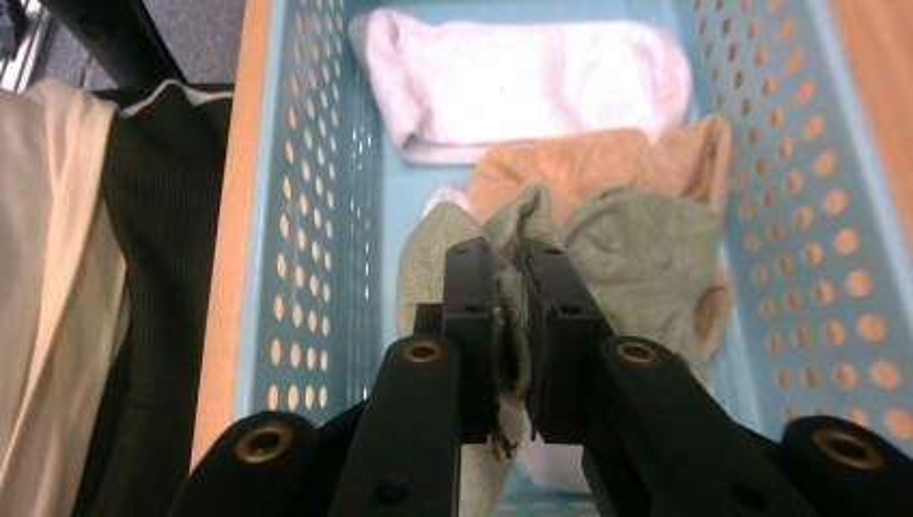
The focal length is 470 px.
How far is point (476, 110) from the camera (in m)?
0.24
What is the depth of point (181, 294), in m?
0.26
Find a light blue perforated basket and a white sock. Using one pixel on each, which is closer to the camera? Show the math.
Light blue perforated basket: pixel (812, 358), depth ≈ 17.9 cm
White sock: pixel (481, 85), depth ≈ 24.8 cm
Compare the depths: 17.9 < 24.8
Closer: light blue perforated basket
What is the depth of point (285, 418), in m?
0.06
